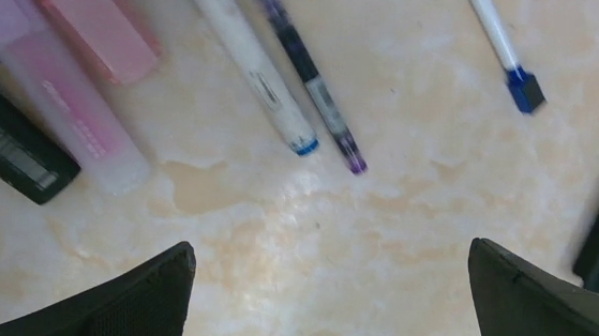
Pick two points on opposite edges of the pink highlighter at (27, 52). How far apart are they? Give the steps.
Physical span ≈ 2.1 cm
Endpoints: (8, 68), (52, 33)
Apparent span = √((52 - 8)² + (68 - 33)²) = 56 px
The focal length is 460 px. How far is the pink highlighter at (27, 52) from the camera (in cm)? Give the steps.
Distance from the camera = focal length × physical span / apparent span = 460 × 2.1 / 56 = 17.2 cm
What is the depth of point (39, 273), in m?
0.216
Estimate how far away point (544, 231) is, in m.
0.337
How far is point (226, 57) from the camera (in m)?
0.219
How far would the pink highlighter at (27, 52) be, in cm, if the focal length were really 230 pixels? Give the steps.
Distance from the camera = focal length × physical span / apparent span = 230 × 2.1 / 56 = 8.6 cm
